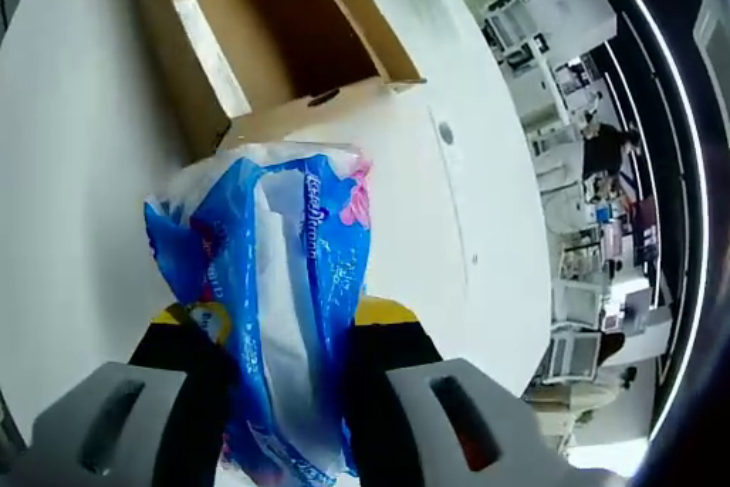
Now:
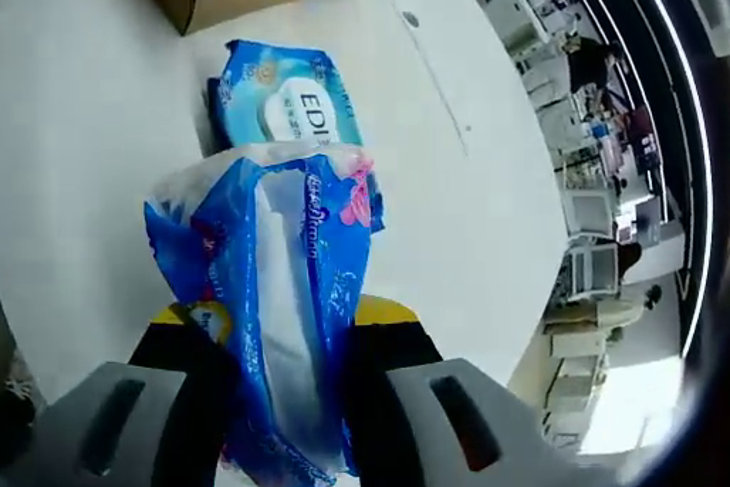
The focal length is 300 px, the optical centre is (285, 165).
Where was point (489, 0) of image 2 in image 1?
[516, 73]
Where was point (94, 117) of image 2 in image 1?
[93, 256]
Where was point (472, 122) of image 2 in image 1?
[480, 252]
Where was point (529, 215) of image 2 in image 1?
[514, 332]
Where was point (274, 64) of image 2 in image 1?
hidden
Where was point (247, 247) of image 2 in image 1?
moved
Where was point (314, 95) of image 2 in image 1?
hidden
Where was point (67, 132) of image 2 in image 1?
[64, 267]
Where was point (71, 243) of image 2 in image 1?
[71, 372]
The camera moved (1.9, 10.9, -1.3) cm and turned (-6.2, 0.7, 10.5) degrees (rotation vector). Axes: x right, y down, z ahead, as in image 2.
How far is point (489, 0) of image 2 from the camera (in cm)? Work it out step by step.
In image 1: (516, 73)
Lens distortion: too large to triangulate
Estimated depth: about 214.1 cm
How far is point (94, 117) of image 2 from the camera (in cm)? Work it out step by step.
In image 1: (93, 256)
Lens distortion: too large to triangulate
Estimated depth: about 19.6 cm
